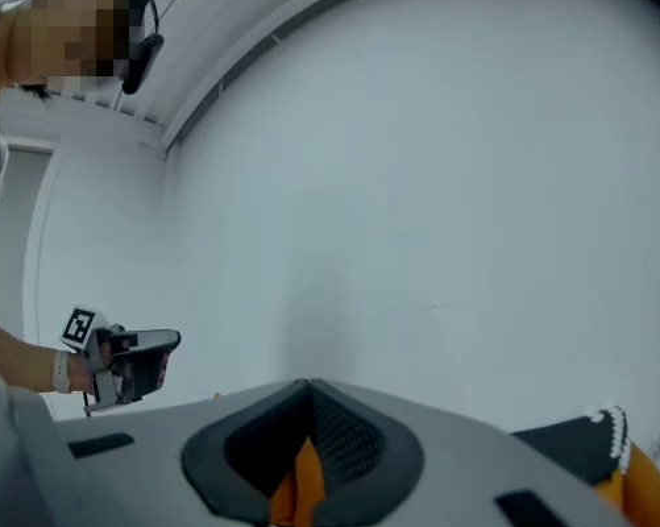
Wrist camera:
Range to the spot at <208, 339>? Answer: 90.5 cm.
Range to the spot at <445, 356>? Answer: 43.1 cm.
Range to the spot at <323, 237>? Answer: 63.1 cm.
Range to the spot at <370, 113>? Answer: 58.1 cm.
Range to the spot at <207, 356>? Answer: 90.8 cm.
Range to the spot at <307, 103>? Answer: 71.7 cm.
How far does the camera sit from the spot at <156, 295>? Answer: 113.6 cm.
